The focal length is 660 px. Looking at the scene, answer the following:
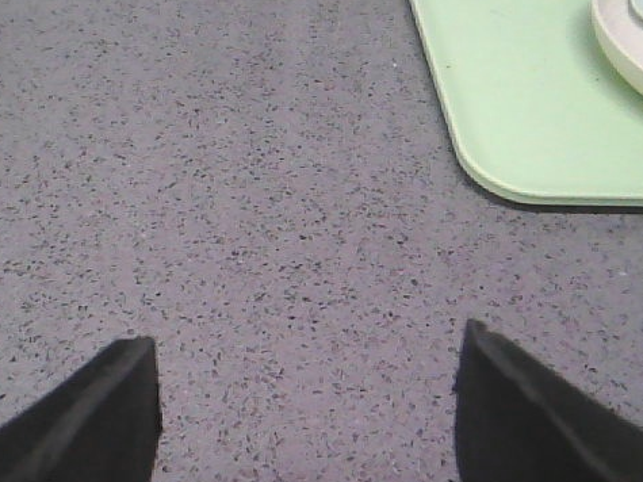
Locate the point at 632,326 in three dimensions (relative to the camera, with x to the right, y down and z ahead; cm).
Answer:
(13.1, 3.6, 28.5)

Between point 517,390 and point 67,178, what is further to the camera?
point 67,178

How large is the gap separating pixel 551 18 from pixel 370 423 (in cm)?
32.1

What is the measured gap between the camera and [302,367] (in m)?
0.25

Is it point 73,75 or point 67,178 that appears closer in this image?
point 67,178

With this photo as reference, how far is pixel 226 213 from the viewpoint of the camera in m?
0.30

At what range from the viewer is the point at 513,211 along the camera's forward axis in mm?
322

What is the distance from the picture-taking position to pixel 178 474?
224 millimetres

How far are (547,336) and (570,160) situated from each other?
0.11 m

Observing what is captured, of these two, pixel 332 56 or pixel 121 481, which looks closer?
pixel 121 481

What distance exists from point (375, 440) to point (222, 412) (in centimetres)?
5.5

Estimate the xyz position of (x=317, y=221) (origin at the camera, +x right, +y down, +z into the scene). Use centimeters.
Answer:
(-0.2, -0.9, 30.3)

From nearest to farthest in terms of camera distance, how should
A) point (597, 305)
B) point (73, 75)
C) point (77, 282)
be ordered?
point (77, 282) < point (597, 305) < point (73, 75)

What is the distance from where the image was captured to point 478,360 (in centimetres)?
10.9

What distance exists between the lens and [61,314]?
0.26 metres

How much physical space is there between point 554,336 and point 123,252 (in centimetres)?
18.2

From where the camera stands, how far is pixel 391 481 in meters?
0.23

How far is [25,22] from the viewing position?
1.251 ft

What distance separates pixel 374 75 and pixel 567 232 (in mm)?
142

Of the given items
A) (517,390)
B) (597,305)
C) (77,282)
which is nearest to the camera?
(517,390)

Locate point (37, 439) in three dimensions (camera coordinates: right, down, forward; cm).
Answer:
(-3.4, 2.3, 7.9)

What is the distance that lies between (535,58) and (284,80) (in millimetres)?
157

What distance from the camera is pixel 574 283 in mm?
297
